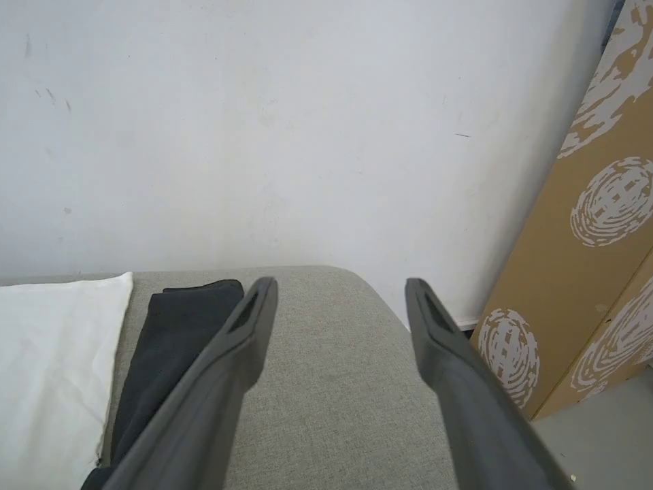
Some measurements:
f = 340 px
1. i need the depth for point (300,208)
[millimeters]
622 millimeters
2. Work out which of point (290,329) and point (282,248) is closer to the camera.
point (290,329)
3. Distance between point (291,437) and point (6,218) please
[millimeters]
519 millimeters
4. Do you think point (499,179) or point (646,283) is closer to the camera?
point (646,283)
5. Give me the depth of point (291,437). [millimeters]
275 millimeters
